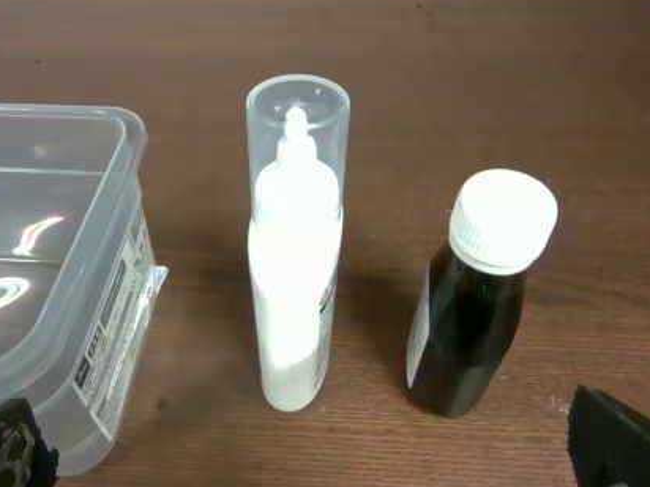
Operator: Does the width of the dark green bottle exceed 0.6 inches?
a) Yes b) No
Robot: a)
